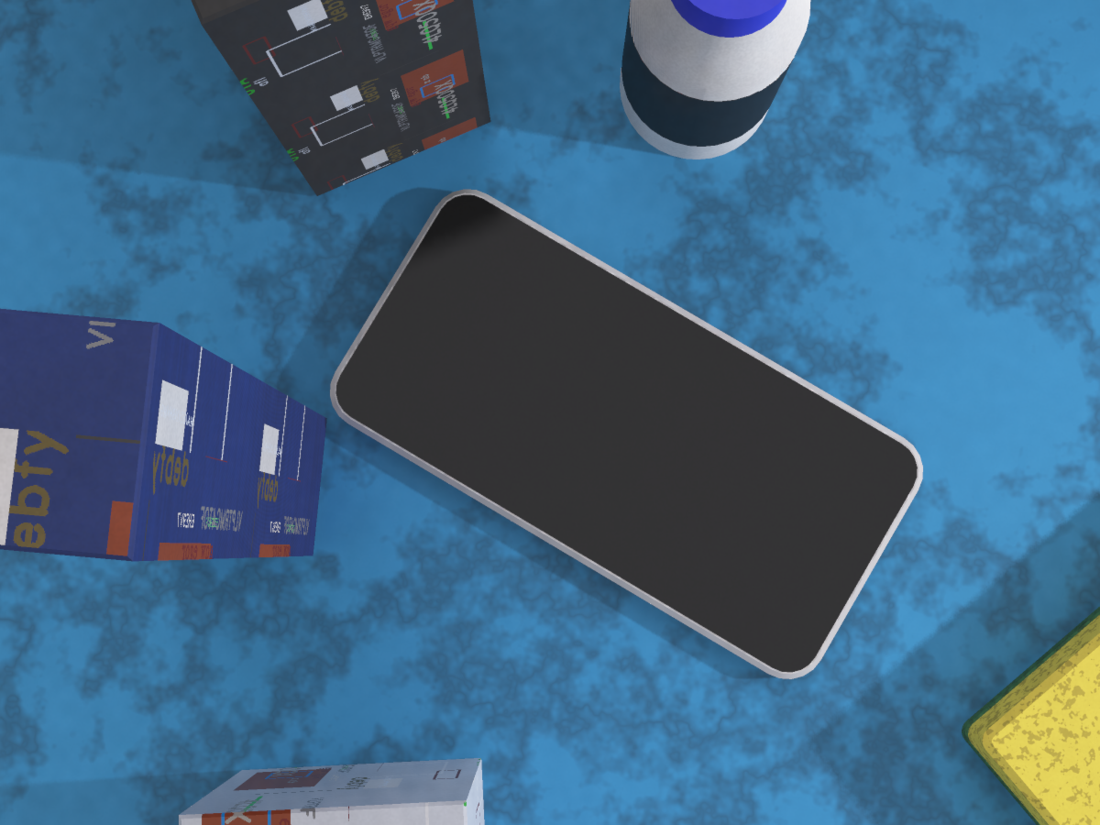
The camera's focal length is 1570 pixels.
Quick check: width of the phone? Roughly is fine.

It's about 8 centimetres across.

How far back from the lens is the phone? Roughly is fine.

Roughly 44 centimetres from the viewpoint.

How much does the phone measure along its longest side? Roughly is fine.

Maybe 16 centimetres.

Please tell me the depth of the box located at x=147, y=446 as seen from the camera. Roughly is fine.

It's about 26 centimetres away.

